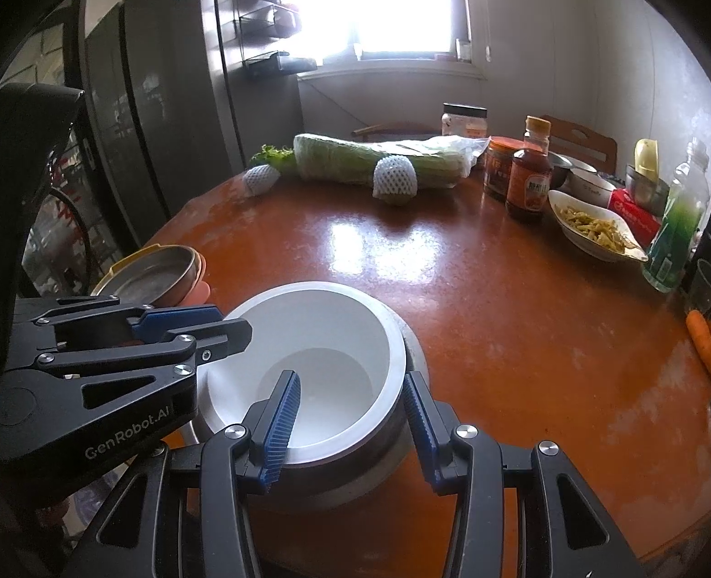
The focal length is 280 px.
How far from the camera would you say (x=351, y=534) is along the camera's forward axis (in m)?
0.111

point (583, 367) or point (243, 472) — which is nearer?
point (243, 472)

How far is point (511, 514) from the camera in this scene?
10.4 cm

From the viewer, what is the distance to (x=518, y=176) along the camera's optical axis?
31.3 centimetres

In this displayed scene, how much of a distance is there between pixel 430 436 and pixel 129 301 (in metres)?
0.323

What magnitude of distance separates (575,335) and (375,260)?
21.3cm

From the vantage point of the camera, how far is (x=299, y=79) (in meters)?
1.121

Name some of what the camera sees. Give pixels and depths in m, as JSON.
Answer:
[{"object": "white bowl", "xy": [313, 334], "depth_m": 0.176}, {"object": "fridge", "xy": [167, 129], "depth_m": 0.775}, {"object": "grey bowl", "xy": [416, 353], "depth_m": 0.141}]

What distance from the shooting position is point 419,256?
0.291 metres

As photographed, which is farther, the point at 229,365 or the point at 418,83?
the point at 418,83

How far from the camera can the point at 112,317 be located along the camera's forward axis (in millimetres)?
101

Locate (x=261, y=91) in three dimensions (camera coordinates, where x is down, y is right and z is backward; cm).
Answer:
(-80.4, -37.3, -88.6)

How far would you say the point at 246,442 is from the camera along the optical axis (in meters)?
0.070

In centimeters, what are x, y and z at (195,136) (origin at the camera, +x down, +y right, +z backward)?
(-55.4, -56.8, -78.4)

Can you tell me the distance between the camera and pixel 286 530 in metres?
0.112

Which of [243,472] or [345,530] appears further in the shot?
[345,530]

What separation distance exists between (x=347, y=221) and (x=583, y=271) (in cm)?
30.9

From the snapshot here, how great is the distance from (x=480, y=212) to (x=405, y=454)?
35.0 centimetres
